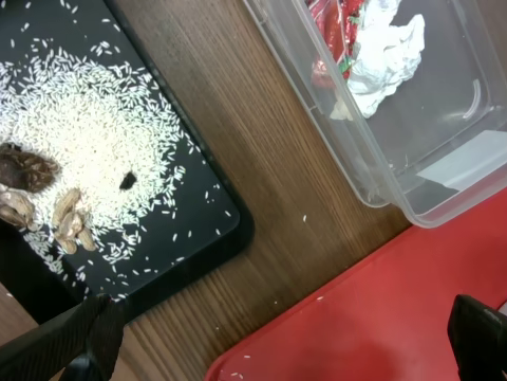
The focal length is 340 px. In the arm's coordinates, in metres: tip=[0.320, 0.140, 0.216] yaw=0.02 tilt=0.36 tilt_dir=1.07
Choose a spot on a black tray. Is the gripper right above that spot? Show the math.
Black tray: pixel (47, 294)
Where the gripper would land: (238, 193)
Error right in the image ≈ -0.167 m
Error up in the image ≈ -0.085 m
Image right, in the arm's axes = (cos(yaw), sin(yaw)) = (cos(0.02), sin(0.02)) = (1.000, 0.020)
Image up, in the arm's axes = (-sin(yaw), cos(yaw)) = (-0.020, 1.000)
Move = error right × image right + error up × image up = -0.167 × (1.000, 0.020) + (-0.085) × (-0.020, 1.000) = (-0.165, -0.088) m
Target = tip + move = (0.320, 0.140) + (-0.165, -0.088) = (0.155, 0.052) m
Distance to move = √((-0.165)² + (-0.088)²) = 0.187 m
Lined up (within 0.02 m)? 0.187 ≥ 0.02, so no
